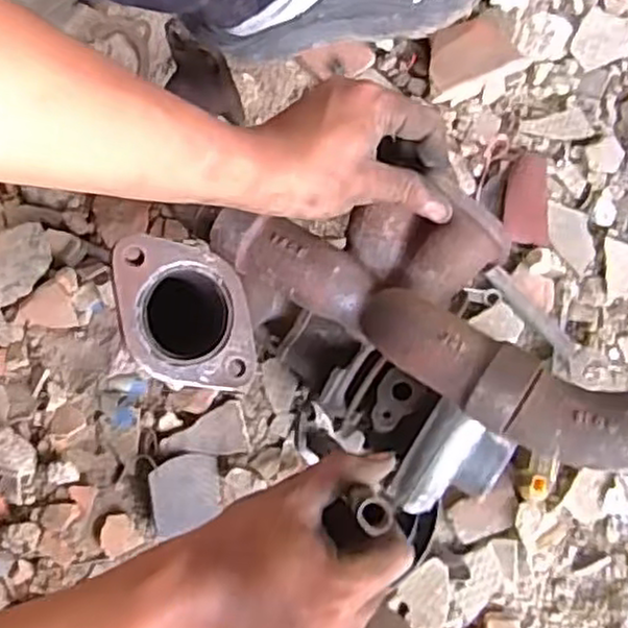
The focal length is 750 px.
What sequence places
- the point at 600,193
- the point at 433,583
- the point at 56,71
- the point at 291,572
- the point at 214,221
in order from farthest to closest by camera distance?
the point at 600,193, the point at 433,583, the point at 214,221, the point at 291,572, the point at 56,71

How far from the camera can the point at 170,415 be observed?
2.067ft

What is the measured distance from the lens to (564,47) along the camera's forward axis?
0.690 meters

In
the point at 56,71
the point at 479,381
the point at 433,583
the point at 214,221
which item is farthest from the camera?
the point at 433,583

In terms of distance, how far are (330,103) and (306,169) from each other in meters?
0.039

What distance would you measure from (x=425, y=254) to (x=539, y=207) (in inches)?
9.50

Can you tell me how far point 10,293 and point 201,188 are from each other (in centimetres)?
31.3

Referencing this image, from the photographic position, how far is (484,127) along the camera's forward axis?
0.679m

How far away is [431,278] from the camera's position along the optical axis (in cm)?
45.9

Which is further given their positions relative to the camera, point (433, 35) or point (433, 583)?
point (433, 35)

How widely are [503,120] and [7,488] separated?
54.2 centimetres

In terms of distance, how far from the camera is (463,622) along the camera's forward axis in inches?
24.02

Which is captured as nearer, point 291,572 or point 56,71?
point 56,71

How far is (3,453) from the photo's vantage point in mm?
606

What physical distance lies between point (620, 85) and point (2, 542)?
66.4 centimetres

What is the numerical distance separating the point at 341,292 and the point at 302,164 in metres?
0.096

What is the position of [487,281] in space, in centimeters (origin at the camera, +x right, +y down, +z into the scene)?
(14.8, -2.9, 64.4)

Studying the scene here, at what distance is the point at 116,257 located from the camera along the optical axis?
0.422 m

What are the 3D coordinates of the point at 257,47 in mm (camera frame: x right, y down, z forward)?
(-50, -235, 646)

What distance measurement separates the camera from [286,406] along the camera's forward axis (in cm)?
63.1

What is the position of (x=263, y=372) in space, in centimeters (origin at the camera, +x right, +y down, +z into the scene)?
(-4.3, 4.9, 63.1)

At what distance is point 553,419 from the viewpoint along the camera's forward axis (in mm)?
410

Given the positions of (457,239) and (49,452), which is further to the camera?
(49,452)
